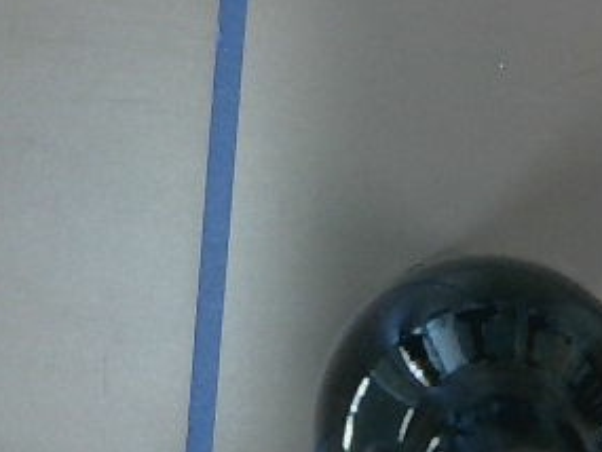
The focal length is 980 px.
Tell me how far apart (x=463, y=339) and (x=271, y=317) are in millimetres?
183

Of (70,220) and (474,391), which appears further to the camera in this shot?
(70,220)

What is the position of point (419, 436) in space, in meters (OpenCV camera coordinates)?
(0.021, 0.037, 0.173)

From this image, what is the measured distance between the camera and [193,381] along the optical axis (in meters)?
0.381

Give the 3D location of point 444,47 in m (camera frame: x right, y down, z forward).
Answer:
(0.052, -0.065, 0.348)

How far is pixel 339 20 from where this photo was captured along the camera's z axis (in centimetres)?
35.2

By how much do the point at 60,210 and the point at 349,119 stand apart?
0.112 meters

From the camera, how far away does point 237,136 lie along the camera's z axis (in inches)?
14.32

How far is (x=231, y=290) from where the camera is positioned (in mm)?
373

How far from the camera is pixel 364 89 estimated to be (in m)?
0.355

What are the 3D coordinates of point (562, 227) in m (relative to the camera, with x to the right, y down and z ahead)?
(0.096, 0.001, 0.353)

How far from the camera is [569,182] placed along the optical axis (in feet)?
1.150

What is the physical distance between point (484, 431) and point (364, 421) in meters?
0.050

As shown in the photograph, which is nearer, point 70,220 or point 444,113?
point 444,113

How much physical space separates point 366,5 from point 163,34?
74 mm

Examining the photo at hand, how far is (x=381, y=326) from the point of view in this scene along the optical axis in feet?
0.692

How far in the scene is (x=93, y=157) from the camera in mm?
372

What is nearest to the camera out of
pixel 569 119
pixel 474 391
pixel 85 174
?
pixel 474 391

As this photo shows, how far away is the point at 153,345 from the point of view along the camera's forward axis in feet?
1.249

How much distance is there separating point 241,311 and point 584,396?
20.2 cm

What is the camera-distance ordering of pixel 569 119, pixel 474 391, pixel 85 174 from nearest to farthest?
pixel 474 391 → pixel 569 119 → pixel 85 174

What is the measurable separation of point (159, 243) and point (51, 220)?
4.0 cm

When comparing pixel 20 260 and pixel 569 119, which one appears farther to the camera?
pixel 20 260
